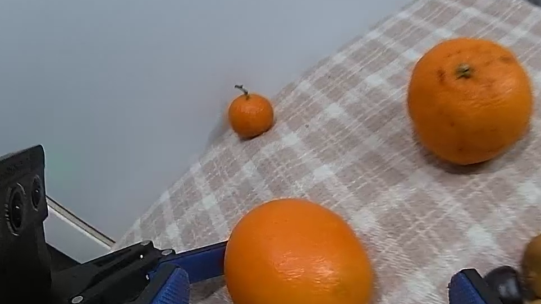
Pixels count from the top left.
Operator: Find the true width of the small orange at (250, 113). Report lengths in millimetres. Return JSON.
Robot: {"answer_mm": 37}
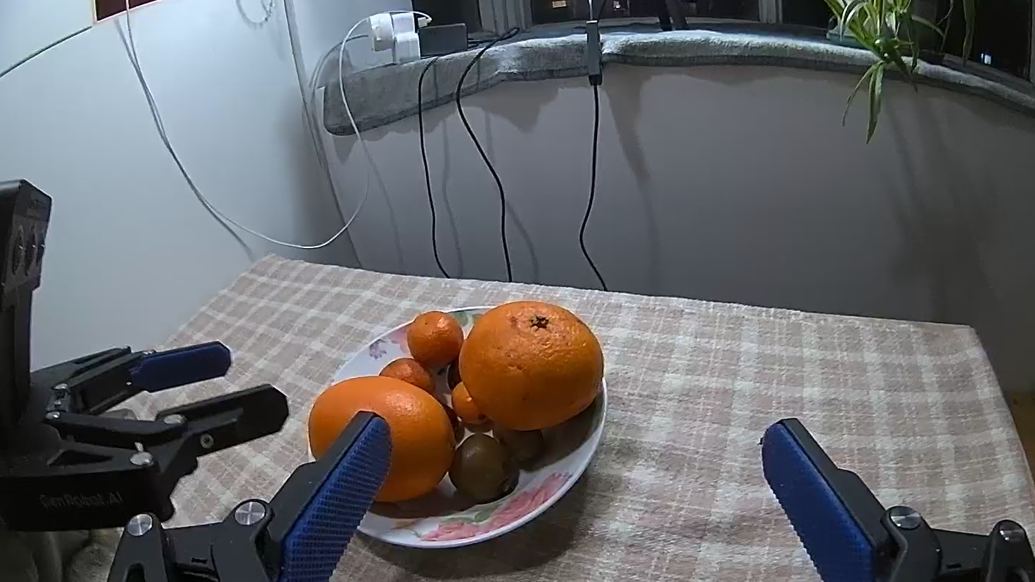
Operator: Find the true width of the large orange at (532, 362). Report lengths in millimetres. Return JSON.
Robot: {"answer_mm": 65}
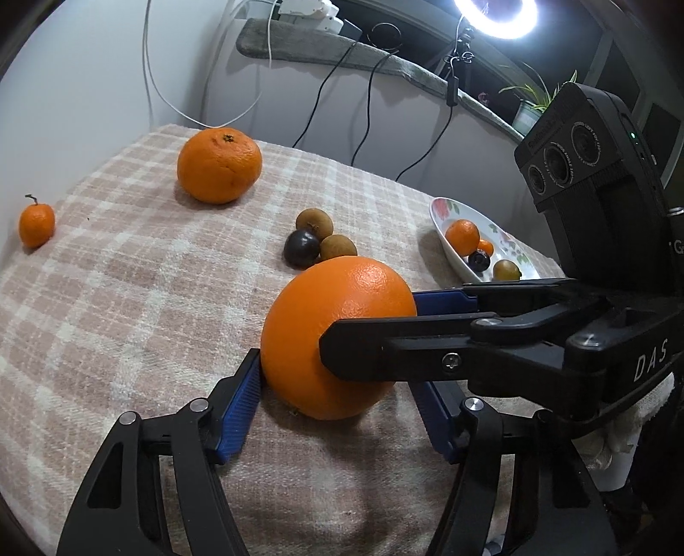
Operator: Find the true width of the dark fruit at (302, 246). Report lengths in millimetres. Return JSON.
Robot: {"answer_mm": 24}
